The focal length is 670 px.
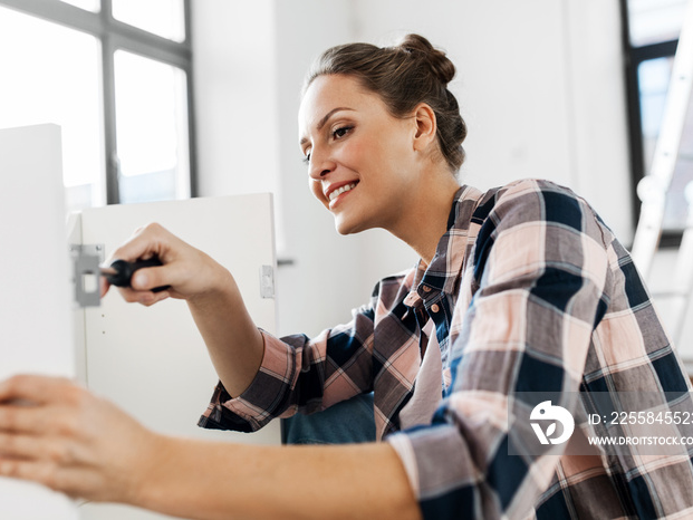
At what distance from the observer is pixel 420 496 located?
45 centimetres

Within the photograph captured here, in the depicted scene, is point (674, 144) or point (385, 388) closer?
point (385, 388)

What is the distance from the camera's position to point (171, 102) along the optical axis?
3179mm

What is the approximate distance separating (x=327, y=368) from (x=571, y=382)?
590mm

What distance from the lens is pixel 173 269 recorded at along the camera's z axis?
0.74 meters

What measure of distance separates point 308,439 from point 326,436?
0.03 metres

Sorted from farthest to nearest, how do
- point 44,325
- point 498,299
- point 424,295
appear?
point 424,295, point 498,299, point 44,325

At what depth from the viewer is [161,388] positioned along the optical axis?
1.22 metres

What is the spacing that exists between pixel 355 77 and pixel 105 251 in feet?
1.96

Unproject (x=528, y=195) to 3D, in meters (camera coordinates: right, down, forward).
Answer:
(0.19, -0.07, 0.70)

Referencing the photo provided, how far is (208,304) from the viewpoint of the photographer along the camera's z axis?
853mm

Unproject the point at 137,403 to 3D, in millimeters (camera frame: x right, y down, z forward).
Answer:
(-386, 265, 1235)

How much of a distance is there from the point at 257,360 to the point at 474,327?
0.50m

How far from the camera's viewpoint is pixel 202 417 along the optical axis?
101cm

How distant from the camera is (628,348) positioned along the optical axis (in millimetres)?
741

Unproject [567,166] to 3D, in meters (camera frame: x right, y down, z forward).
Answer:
(1.11, -0.47, 3.39)

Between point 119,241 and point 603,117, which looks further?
point 603,117

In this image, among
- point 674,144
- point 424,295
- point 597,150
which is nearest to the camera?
point 424,295

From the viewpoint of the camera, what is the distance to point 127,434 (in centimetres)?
42

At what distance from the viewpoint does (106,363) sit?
1252mm

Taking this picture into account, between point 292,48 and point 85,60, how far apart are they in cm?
96

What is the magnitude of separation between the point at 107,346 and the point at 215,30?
91.2 inches

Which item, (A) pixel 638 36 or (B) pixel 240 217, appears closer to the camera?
(B) pixel 240 217
